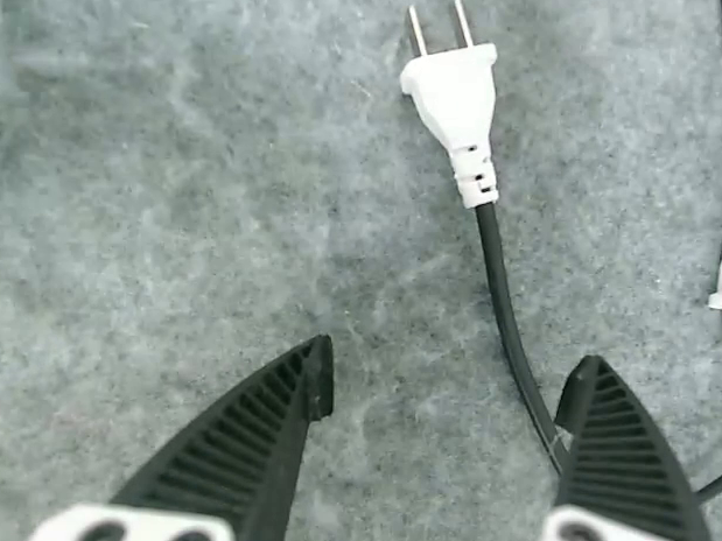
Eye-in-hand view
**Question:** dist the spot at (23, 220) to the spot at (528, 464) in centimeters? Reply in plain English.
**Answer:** 14.8 cm or so.

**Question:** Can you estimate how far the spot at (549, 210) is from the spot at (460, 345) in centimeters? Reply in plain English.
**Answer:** Roughly 4.7 cm.

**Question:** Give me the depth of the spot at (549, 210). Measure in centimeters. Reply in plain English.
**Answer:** 15.4 cm or so.

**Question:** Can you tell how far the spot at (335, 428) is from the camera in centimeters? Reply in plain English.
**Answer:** 14.2 cm, roughly.

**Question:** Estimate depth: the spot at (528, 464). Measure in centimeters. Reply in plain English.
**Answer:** It's about 15.2 cm away.

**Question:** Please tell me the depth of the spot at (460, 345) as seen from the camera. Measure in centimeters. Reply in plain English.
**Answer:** That's 14.8 cm.

